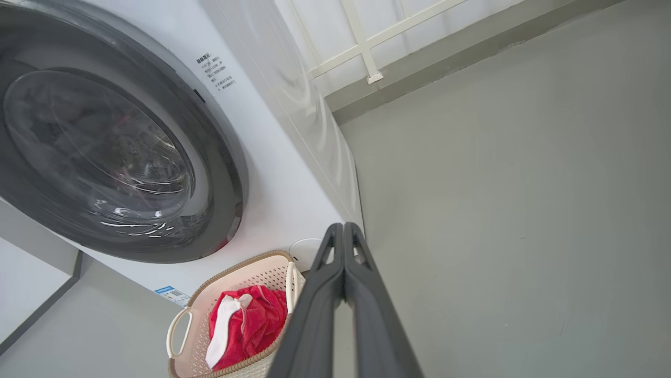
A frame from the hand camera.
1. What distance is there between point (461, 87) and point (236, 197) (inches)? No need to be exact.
Approximately 34 inches.
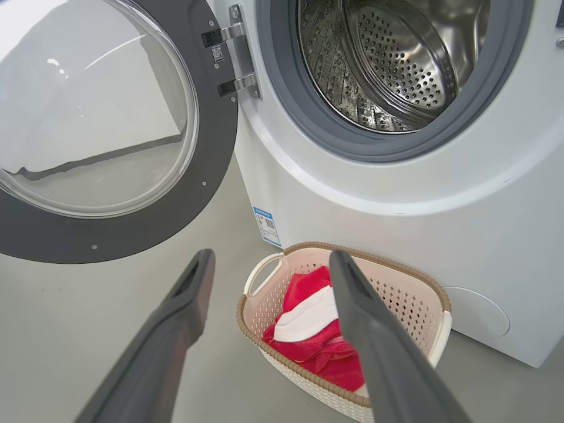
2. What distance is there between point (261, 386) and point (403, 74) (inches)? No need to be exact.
Approximately 27 inches.
